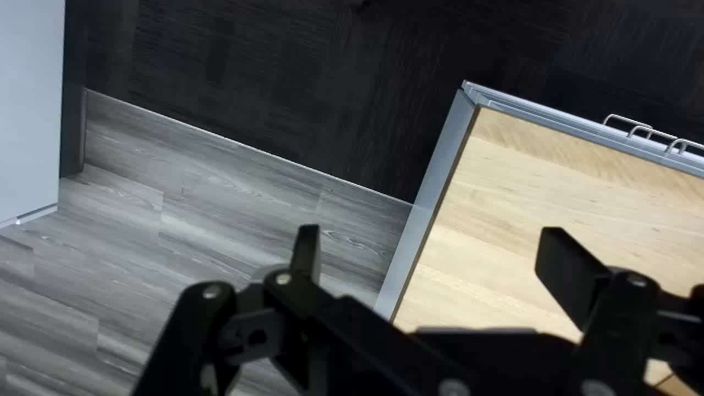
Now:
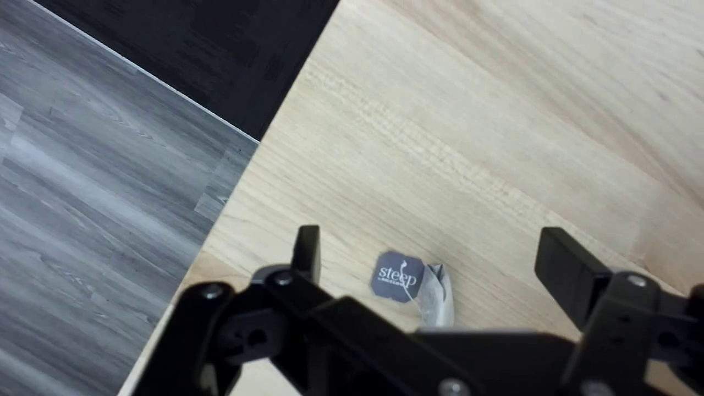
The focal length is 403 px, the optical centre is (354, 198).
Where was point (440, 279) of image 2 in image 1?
hidden
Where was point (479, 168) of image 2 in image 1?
[532, 306]
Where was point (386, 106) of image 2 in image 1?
[469, 282]
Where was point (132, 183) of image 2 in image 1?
[254, 233]
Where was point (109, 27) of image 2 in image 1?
[210, 117]
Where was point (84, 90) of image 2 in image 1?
[203, 169]
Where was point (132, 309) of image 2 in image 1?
hidden
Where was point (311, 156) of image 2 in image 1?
[431, 311]
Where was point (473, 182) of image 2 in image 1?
[530, 313]
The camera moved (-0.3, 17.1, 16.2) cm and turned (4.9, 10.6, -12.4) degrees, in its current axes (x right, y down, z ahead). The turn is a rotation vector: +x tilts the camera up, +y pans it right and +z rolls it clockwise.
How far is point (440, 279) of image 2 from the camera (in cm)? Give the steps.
Match in image 1: hidden, so can't triangulate
Estimated depth ~ 21.6 cm
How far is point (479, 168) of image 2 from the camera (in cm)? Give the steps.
Match in image 1: (532, 306)
Lens distortion: small
With the camera's turn undone = (532, 306) rotated by (-4.9, -10.6, 12.4) degrees = (424, 364)
Shift in y = 364 - 168 = 196 px
Pixels from centre = 364 - 198 = 166 px
Depth = (focal length * move down - pixels from centre * move ahead) / shift = (403 * 17.1 - 166 * 16.2) / 196 = (6891.3 - 2689.2) / 196 = 4202.1 / 196 = 21.4 cm
